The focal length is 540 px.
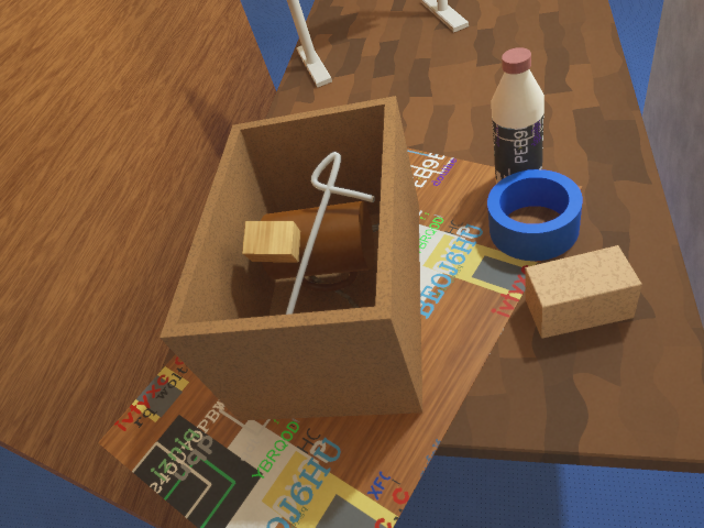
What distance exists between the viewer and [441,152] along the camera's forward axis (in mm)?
787

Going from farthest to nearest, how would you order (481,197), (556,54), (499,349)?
(556,54)
(481,197)
(499,349)

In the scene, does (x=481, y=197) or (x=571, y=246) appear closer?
(x=571, y=246)

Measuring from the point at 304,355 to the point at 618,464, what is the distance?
0.30 metres

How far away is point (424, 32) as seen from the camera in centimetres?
102.3

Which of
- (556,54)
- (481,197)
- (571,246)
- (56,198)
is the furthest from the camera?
(556,54)

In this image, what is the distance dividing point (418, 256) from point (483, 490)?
0.65 metres

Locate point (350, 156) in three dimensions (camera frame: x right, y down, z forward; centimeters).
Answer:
(-0.2, -13.1, 65.8)

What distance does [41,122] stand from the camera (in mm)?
795

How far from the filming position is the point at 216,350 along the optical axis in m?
0.47

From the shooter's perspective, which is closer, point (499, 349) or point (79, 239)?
point (499, 349)

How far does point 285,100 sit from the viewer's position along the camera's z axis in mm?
988

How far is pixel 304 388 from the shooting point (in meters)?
0.51

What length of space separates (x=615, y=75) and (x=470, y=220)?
352 millimetres

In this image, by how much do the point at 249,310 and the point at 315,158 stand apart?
20.4 centimetres

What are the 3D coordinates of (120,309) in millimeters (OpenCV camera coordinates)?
(-406, 80, 941)

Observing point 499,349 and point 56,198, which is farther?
point 56,198

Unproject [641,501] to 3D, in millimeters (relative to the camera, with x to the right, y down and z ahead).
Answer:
(537, 439, 995)

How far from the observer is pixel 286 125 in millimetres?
629

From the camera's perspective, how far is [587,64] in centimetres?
83.6

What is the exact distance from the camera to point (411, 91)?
2.972ft

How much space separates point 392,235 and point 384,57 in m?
0.64

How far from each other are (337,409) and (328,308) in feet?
0.46
